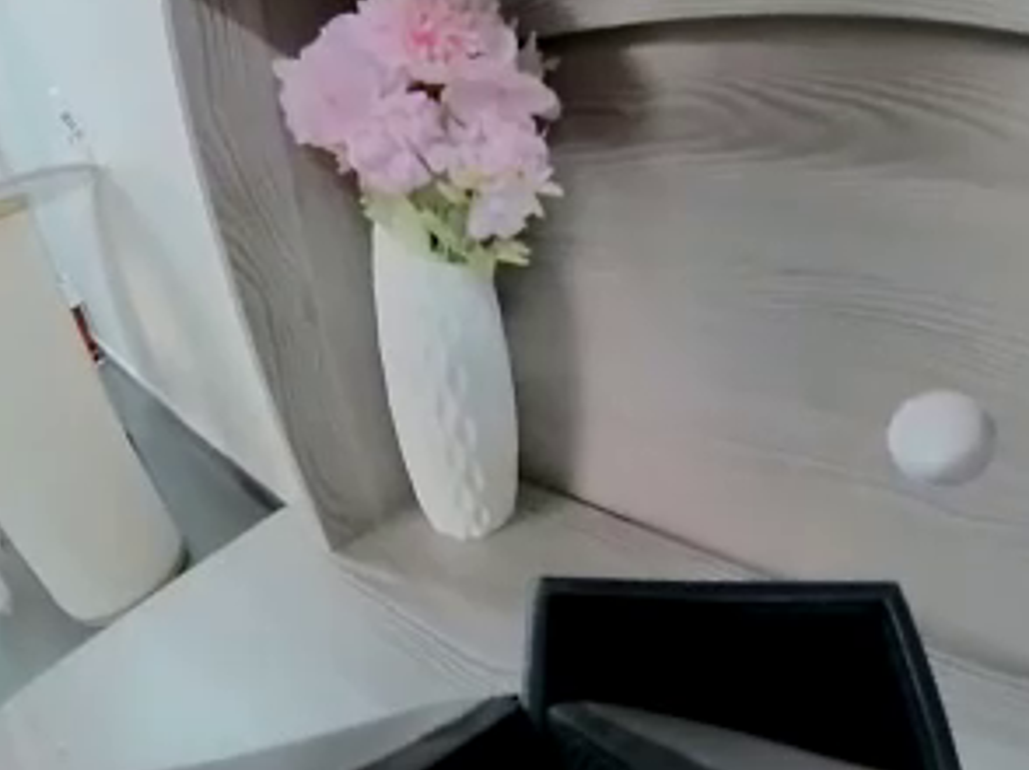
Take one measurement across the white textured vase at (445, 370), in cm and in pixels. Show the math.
Real span: about 6.9 cm
Endpoints: (387, 379), (508, 361)
Span in the image = sqrt((508 - 387)^2 + (379 - 361)^2) = 122 px
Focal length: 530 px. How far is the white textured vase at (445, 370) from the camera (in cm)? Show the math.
Distance = focal length * real span / span in the image = 530 * 6.9 / 122 = 30.0 cm
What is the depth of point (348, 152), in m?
0.20
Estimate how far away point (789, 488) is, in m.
0.28
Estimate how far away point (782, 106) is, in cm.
18.2
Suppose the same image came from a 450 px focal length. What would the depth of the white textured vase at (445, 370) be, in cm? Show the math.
Distance = focal length * real span / span in the image = 450 * 6.9 / 122 = 25.5 cm
